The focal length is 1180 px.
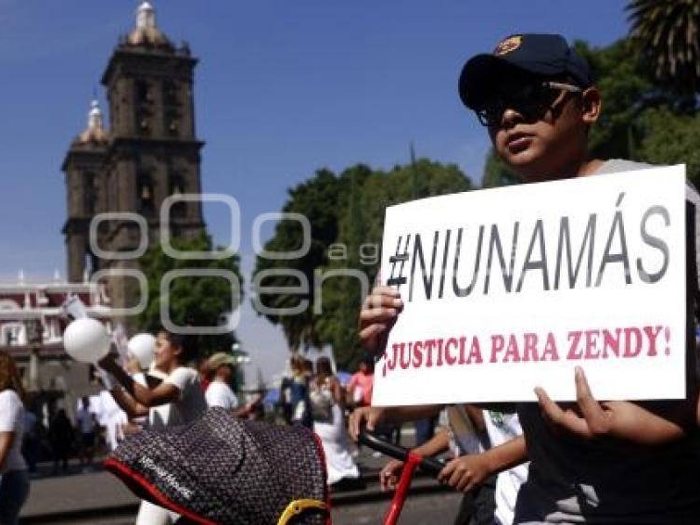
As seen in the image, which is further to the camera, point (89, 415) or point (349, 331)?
point (349, 331)

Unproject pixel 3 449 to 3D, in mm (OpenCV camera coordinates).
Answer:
(-1967, 1060, 6678)

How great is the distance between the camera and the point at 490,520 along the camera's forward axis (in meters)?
4.50

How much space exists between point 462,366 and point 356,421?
888 millimetres

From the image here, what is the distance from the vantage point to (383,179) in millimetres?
65560

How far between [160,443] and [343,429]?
523 inches

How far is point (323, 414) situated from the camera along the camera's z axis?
15.4 metres

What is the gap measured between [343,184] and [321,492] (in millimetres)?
71538

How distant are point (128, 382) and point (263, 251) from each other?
67846 millimetres

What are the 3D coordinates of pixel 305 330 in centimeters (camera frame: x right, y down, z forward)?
(-283, 434, 7488)

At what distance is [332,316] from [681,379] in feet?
216

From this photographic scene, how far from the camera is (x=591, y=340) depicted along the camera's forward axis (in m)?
2.24

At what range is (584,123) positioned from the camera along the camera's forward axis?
8.46 ft

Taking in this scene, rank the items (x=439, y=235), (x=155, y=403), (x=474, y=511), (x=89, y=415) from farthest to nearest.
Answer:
(x=89, y=415)
(x=155, y=403)
(x=474, y=511)
(x=439, y=235)

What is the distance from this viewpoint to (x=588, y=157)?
8.62 feet

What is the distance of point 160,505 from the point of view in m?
2.72

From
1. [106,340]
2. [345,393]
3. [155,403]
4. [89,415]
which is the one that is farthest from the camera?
[89,415]

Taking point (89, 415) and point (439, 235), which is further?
point (89, 415)

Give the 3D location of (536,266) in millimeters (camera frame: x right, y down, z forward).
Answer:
(382, 9, 2412)

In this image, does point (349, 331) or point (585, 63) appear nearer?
point (585, 63)

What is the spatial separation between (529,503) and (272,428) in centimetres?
68

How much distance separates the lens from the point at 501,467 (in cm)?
339

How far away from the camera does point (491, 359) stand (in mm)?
2379
